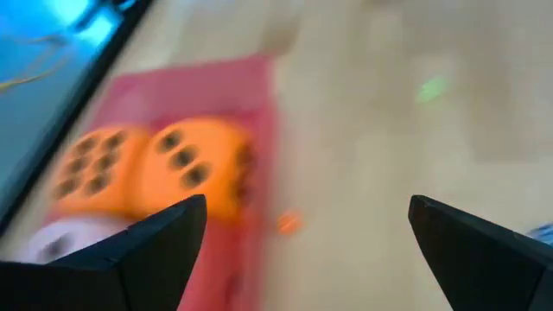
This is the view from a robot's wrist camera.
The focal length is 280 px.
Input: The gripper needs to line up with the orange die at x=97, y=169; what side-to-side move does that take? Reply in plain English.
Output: The arm's lateral step to align the jaws with the orange die at x=97, y=169 is 169 mm left.
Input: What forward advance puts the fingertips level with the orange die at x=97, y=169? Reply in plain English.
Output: The fingertips would draw even with the orange die at x=97, y=169 after a forward move of 126 mm.
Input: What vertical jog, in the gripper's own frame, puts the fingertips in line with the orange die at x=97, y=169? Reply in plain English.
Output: The gripper's vertical error to the orange die at x=97, y=169, expressed in its own frame, is 37 mm down.
